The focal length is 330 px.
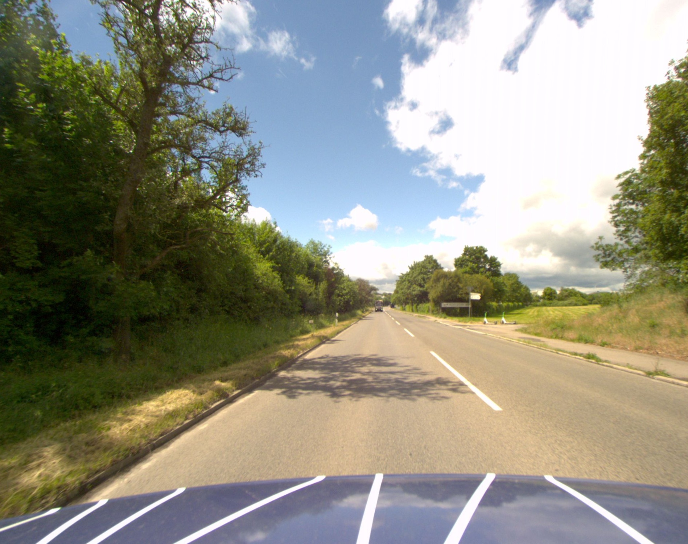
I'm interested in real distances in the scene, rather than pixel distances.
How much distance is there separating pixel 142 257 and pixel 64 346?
3.02m

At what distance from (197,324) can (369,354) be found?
679cm

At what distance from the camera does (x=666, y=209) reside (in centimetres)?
969

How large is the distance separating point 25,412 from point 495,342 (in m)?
14.9

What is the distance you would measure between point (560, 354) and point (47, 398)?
12785 millimetres

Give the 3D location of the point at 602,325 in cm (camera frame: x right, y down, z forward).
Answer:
(1091, 223, 1258)

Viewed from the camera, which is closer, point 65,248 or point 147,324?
point 65,248

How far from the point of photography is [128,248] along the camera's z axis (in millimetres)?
8173

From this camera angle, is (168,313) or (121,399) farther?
(168,313)

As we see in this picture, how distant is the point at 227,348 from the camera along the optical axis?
12.9 m

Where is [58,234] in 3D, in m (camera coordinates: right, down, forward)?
(-5.97, -0.72, 7.87)

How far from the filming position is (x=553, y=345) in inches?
502

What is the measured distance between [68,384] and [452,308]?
52034 millimetres

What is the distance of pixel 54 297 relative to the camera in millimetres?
7444

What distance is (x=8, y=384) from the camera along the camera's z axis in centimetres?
614

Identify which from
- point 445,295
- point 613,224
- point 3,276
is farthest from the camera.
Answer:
point 445,295

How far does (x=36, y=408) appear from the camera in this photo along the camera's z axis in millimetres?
5665

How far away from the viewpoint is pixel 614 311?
14.2 m

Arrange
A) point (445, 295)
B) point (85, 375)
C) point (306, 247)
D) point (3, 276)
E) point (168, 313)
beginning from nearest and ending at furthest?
point (85, 375)
point (3, 276)
point (168, 313)
point (306, 247)
point (445, 295)

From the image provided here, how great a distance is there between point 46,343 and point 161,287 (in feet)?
9.69

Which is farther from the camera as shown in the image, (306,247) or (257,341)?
(306,247)

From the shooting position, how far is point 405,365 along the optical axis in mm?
8906

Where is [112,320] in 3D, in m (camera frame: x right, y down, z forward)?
(-4.92, 1.10, 7.67)
